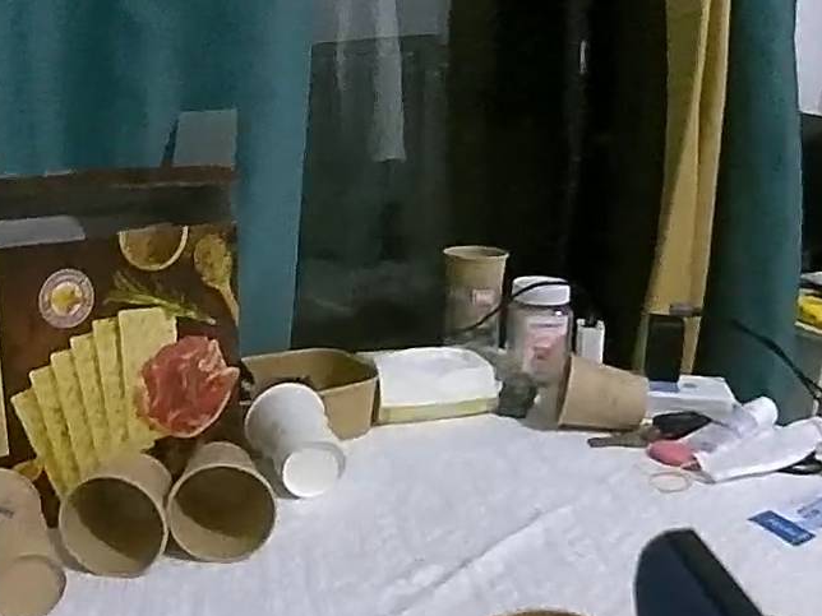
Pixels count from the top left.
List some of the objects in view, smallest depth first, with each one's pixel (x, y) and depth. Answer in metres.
brown paper cup: [112, 523], 0.544 m
brown paper cup: [221, 508], 0.563 m
white paper cup: [287, 424], 0.640 m
brown paper cup: [596, 394], 0.721 m
brown paper cup: [474, 276], 0.882 m

